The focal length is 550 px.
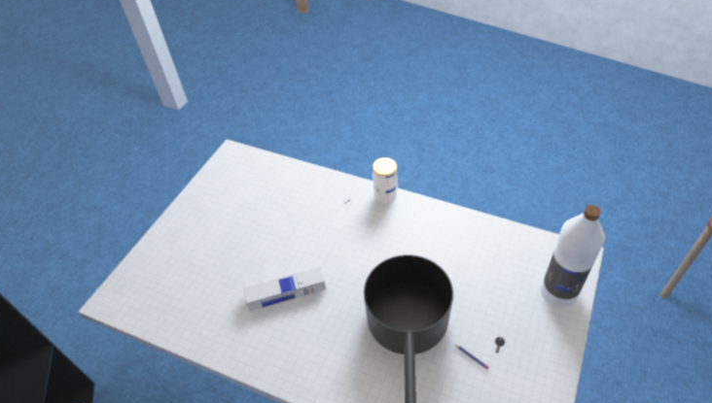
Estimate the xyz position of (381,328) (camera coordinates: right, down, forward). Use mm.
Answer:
(56, 275, 1180)

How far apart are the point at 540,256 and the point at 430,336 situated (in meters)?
0.399

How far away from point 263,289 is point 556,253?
68.5cm

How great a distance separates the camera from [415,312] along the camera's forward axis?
51.14 inches

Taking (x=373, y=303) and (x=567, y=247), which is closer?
(x=567, y=247)

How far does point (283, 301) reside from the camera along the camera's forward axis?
4.411 ft

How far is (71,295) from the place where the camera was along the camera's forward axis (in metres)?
2.246

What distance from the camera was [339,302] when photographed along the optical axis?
1.334 meters

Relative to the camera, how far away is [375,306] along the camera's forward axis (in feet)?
4.319

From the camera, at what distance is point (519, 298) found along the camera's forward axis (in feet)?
4.295

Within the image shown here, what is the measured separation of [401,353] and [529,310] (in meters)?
0.326

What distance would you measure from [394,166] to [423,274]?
1.018 feet

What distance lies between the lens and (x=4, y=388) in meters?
1.667

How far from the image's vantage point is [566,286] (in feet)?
3.991

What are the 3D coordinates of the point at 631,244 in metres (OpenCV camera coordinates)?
(1.146, 0.177, 2.236)

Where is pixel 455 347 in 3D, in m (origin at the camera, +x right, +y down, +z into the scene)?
(0.227, 0.332, 1.239)

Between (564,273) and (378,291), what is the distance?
17.06 inches

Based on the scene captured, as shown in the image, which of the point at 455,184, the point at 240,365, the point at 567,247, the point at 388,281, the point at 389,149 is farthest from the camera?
the point at 389,149

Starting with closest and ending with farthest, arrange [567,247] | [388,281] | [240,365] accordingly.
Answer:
[567,247], [240,365], [388,281]

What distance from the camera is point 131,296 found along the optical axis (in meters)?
1.384

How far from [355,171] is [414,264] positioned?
1351mm

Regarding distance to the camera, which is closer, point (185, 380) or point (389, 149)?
point (185, 380)

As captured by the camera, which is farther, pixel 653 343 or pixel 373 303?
pixel 653 343
